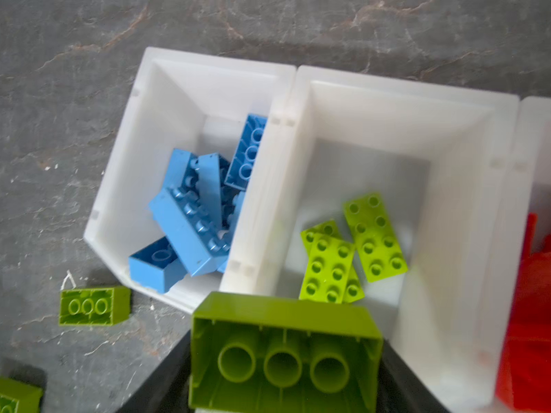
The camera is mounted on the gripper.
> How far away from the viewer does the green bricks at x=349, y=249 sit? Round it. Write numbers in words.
Seventeen centimetres.
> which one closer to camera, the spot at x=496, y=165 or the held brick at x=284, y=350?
The held brick at x=284, y=350.
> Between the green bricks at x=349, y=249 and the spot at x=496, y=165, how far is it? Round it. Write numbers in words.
Nine centimetres.
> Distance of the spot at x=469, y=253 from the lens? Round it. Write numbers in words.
Eleven centimetres.
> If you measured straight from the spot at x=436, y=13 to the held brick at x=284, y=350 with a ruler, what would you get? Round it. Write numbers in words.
Twenty-nine centimetres.
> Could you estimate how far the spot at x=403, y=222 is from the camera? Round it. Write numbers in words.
Nineteen centimetres.
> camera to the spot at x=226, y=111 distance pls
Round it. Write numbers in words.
Twenty-two centimetres.
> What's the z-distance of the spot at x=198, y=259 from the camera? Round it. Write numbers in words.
Sixteen centimetres.
